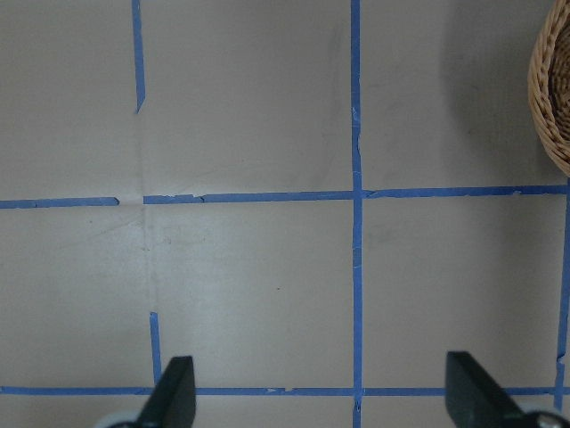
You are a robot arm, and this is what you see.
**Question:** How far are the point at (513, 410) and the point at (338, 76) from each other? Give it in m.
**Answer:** 0.398 m

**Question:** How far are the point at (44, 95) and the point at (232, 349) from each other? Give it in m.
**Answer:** 0.368 m

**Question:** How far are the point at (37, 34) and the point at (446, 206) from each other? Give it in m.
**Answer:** 0.500 m

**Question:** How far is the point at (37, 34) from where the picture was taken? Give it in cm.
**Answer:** 46.5 cm

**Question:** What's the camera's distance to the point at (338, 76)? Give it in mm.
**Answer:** 452 mm

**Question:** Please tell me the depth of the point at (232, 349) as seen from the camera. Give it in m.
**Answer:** 0.500 m

